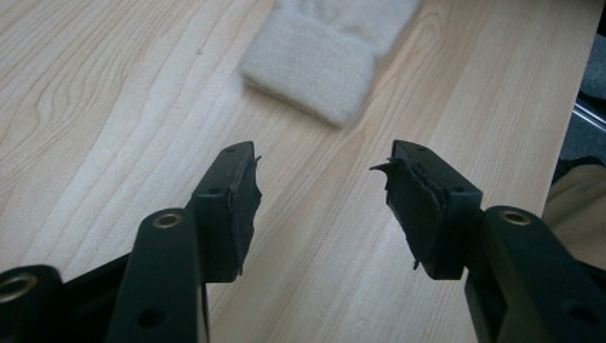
Input: Please tell me the depth of point (318, 192) as seen from the camera. Reply in plain English.
Output: 173 millimeters, roughly.
Input: Distance of point (230, 77) from the lens? Reply in plain English.
Output: Its depth is about 189 millimeters.
Input: Range to point (502, 255)? Reply in plain English.
Output: The depth is 63 millimeters.
Input: 600 millimeters: is point (559, 30) farther than that from the camera?
Output: no
